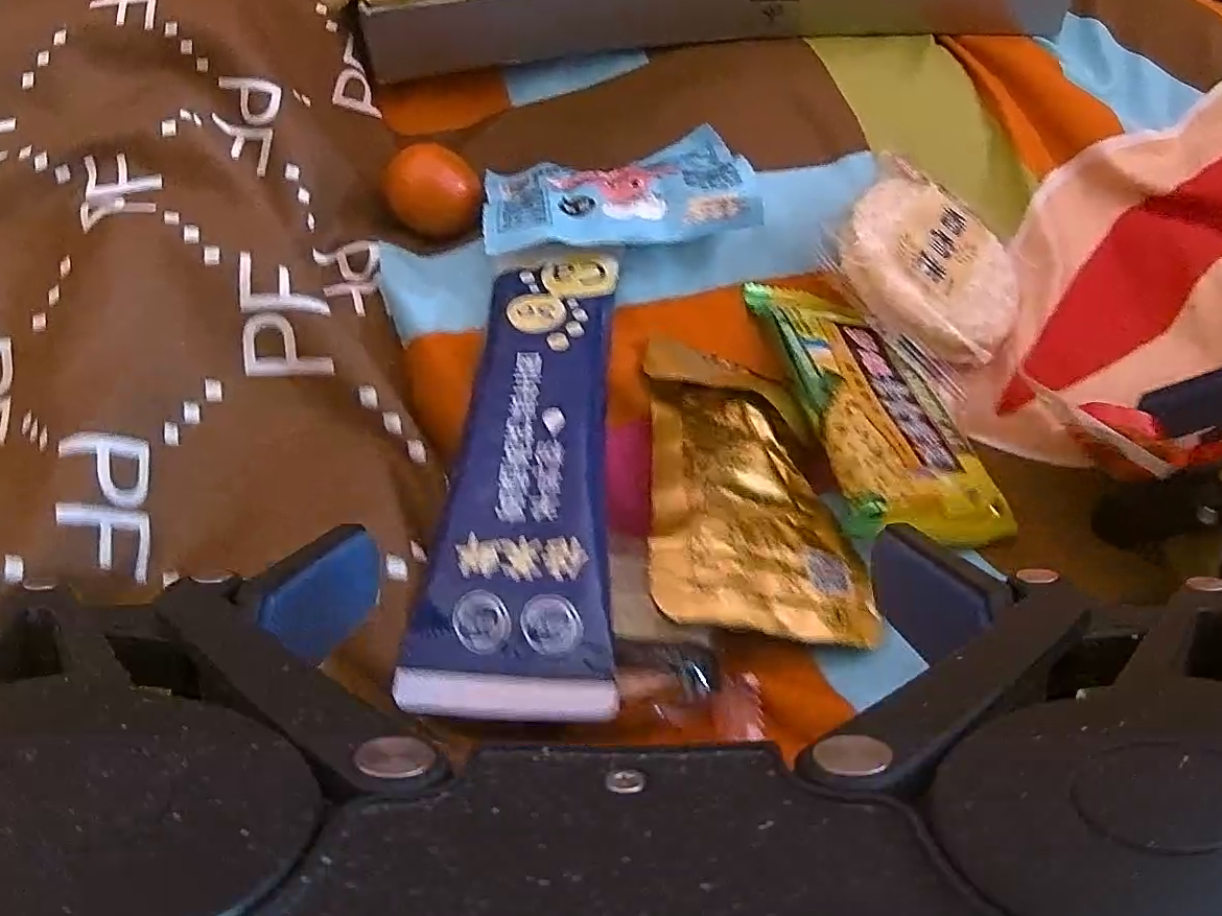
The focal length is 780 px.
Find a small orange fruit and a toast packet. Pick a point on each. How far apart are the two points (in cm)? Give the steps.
Small orange fruit: at (433, 191), depth: about 26.4 cm
Toast packet: at (688, 191), depth: about 25.0 cm
Gap across the image: about 8.7 cm
Depth gap = 26.4 - 25.0 = 1.4 cm
Total distance = sqrt(gap across the image^2 + depth gap^2) = sqrt(8.7^2 + 1.4^2) = 8.8 cm
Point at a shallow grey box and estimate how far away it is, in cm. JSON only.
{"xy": [433, 36], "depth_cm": 28.3}
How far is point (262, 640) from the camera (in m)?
0.078
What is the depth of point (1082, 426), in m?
0.220
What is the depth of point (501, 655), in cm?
15.1
